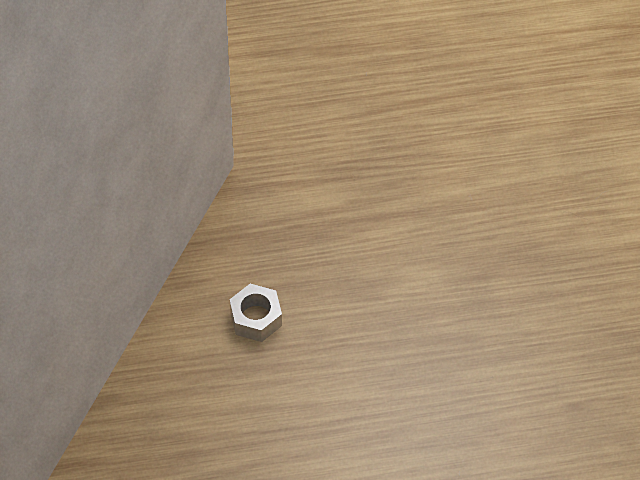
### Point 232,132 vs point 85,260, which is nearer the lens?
Point 85,260.

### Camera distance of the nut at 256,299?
~119.2 cm.

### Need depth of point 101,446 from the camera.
~114.2 cm.

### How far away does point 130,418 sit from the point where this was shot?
~115.3 cm.

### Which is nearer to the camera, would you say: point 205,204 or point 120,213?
Point 120,213.

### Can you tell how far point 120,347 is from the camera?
~116.9 cm.

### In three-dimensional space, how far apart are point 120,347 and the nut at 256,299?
~9.8 cm.

